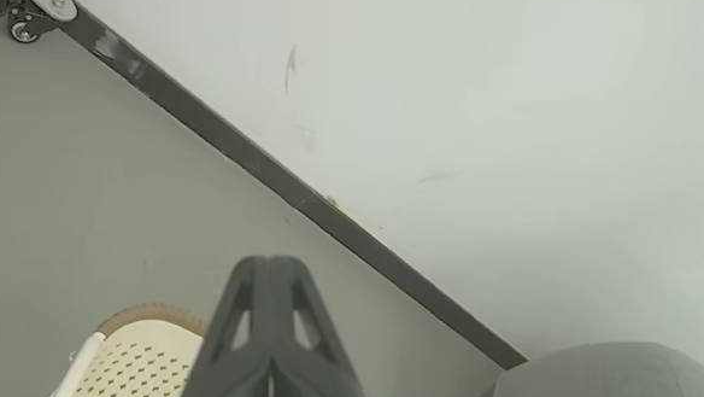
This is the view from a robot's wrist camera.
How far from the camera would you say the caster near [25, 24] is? approximately 25.8 inches
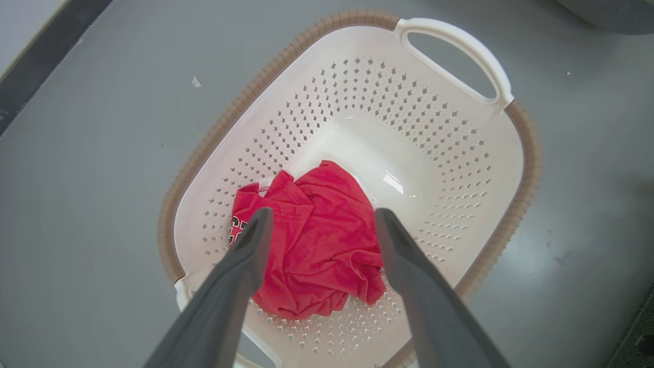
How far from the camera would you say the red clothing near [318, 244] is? approximately 11.1 inches
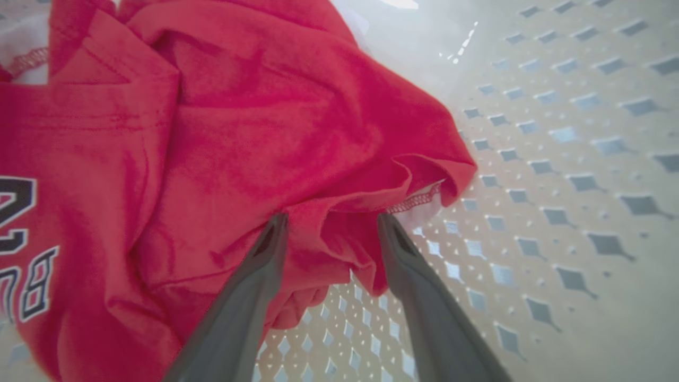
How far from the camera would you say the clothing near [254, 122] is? approximately 3.8 inches
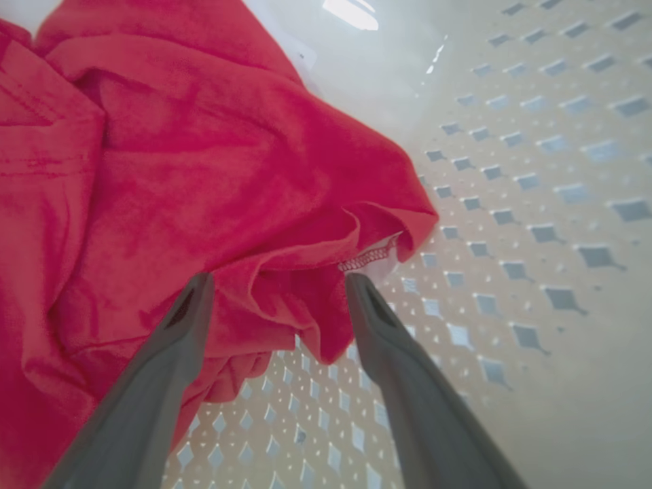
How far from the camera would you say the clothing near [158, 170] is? approximately 4.1 inches
